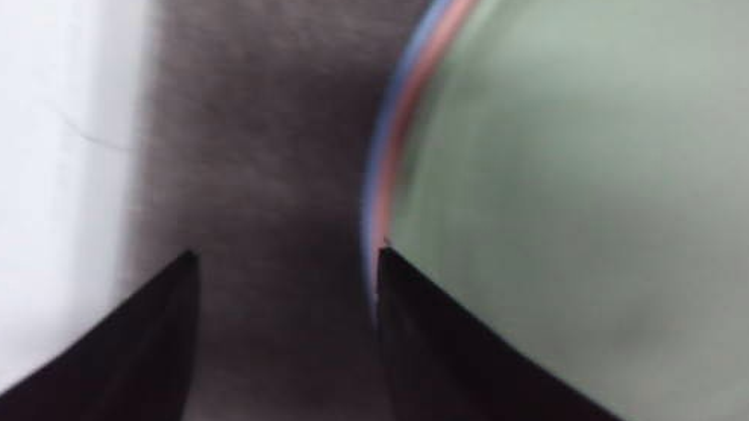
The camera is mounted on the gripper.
<question>how much distance between gripper fingers and the pale green plate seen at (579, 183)</question>
<answer>4.2 inches</answer>
